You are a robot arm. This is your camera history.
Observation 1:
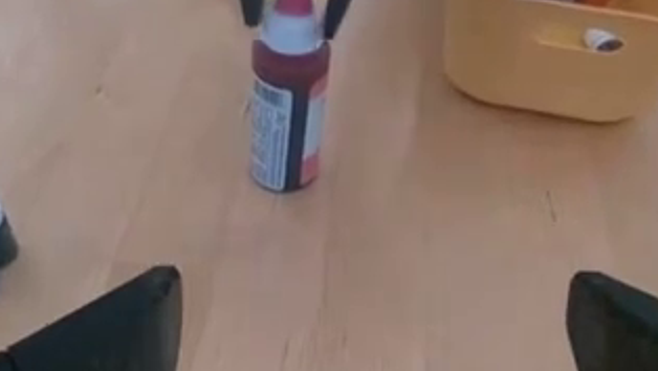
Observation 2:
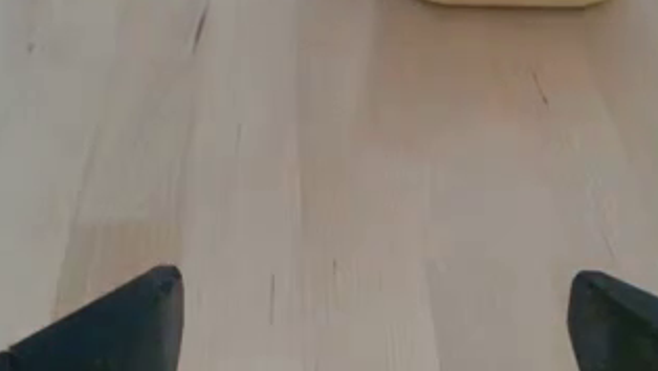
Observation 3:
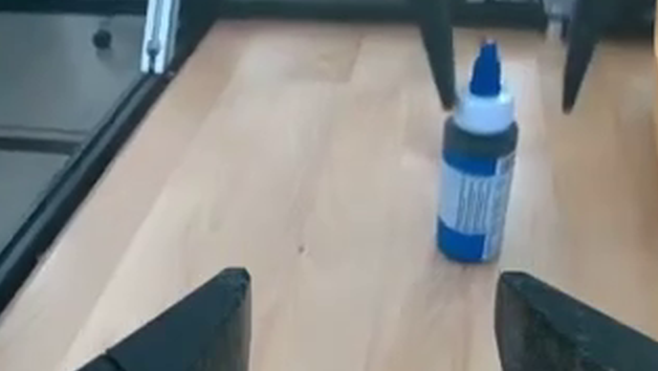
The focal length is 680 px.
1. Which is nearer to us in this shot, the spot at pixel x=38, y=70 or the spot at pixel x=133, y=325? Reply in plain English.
Looks like the spot at pixel x=133, y=325.
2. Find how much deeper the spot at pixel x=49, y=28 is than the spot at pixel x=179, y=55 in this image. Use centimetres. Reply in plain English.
Roughly 204.1 cm.
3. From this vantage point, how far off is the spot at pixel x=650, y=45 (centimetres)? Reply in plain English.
I'd estimate 54.6 cm.
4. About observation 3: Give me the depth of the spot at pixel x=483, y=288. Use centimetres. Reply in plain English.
It's roughly 34.1 cm from the lens.
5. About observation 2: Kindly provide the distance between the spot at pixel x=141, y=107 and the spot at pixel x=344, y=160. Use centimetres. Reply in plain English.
Straight line: 10.0 cm.
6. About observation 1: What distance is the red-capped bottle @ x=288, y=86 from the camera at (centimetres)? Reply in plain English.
It's about 29.9 cm away.
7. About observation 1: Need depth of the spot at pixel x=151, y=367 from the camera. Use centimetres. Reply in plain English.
It's about 9.1 cm away.
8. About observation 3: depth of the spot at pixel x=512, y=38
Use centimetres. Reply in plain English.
It's roughly 56.5 cm from the lens.
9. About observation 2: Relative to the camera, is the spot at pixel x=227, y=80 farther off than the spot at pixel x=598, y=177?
yep
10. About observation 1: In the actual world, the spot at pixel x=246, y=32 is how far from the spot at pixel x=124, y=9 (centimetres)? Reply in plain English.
Roughly 8.3 cm.
